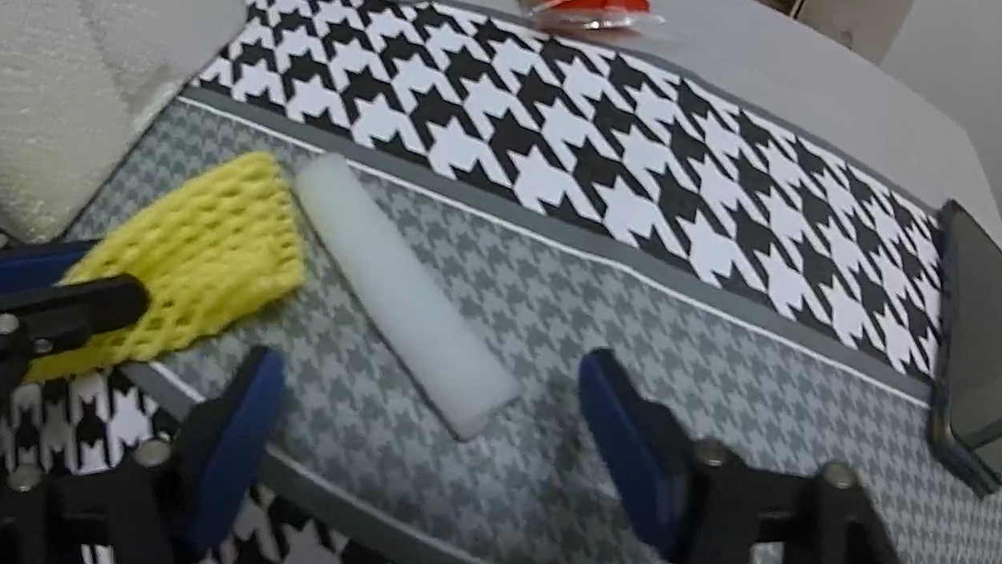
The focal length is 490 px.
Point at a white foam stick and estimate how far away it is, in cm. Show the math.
Pixel: (444, 353)
Opposite edges: (370, 317), (428, 272)
Span in the image = √((428 − 370)² + (317 − 272)²) = 73 px
True span ≈ 2.2 cm
Distance from the camera = focal length × true span ÷ span in the image = 490 × 2.2 ÷ 73 = 14.8 cm
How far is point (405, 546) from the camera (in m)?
0.11
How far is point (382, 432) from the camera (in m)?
0.13
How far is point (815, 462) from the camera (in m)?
0.11
